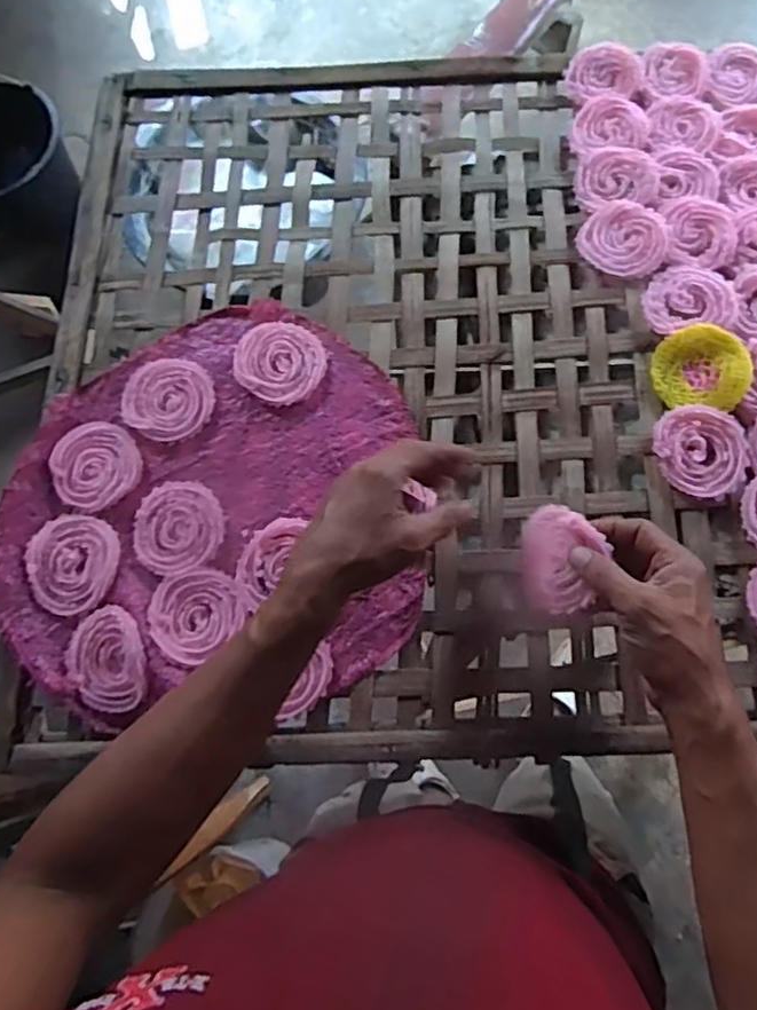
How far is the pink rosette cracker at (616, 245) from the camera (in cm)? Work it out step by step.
Edge pixels: (574, 241), (669, 241)
Real size ~ 8.6 cm
Size in the image = 669 - 574 = 95 px
Focal length ~ 690 px
Depth = focal length * real size / size in the image = 690 * 8.6 / 95 = 62.5 cm
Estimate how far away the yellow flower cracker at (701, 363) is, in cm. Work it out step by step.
Edge pixels: (649, 369), (754, 369)
Real size ~ 8.7 cm
Size in the image = 754 - 649 = 105 px
Depth = focal length * real size / size in the image = 690 * 8.7 / 105 = 57.2 cm
